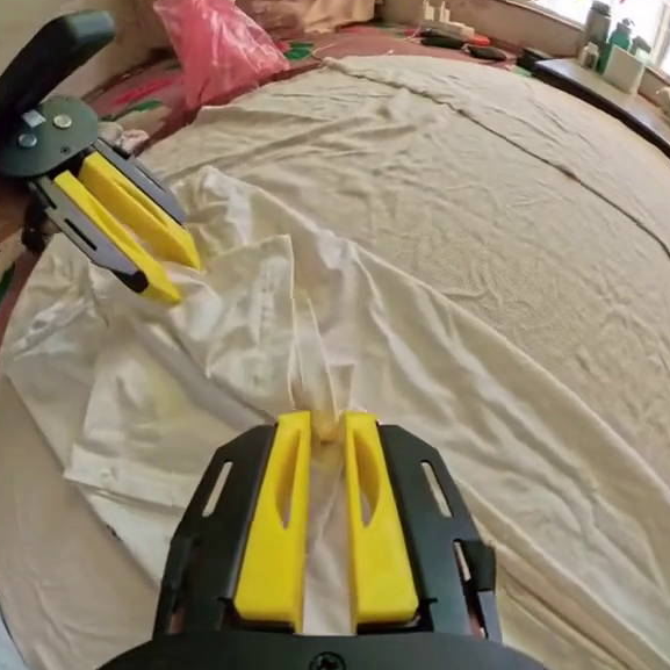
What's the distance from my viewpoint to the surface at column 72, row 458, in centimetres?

~17.4 cm.

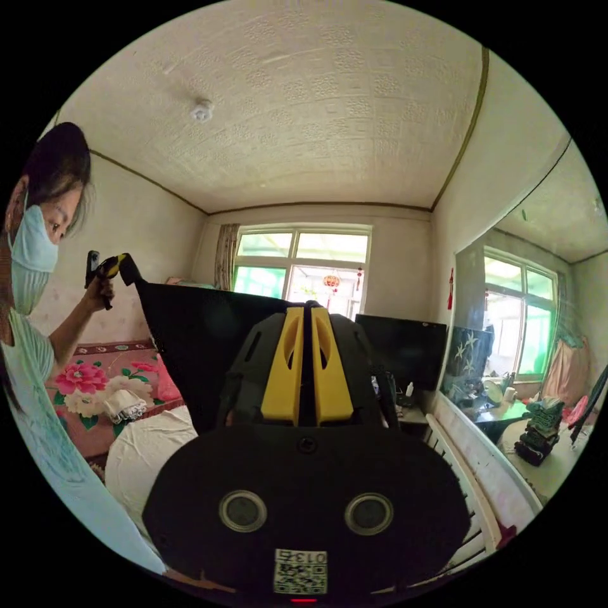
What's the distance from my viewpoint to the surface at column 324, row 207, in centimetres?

~178.7 cm.

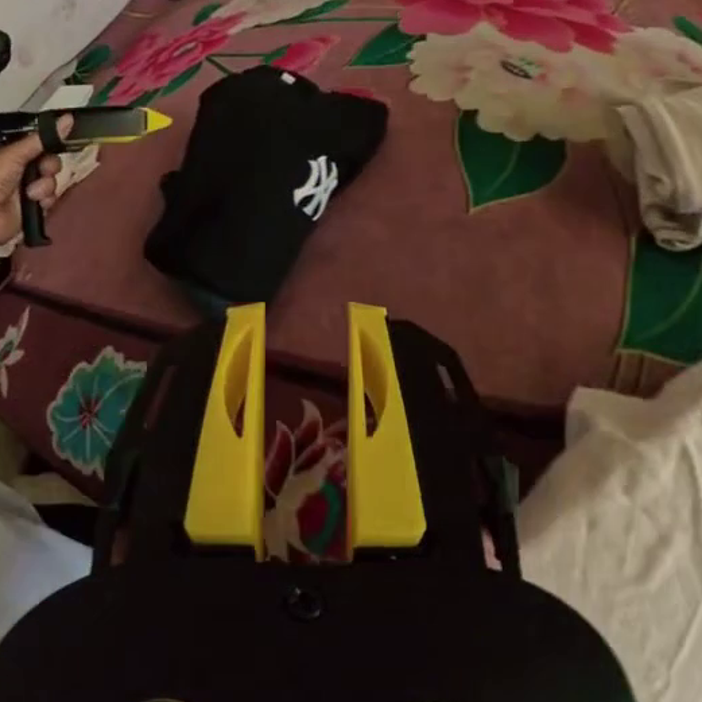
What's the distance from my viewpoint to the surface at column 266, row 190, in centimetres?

~32.4 cm.

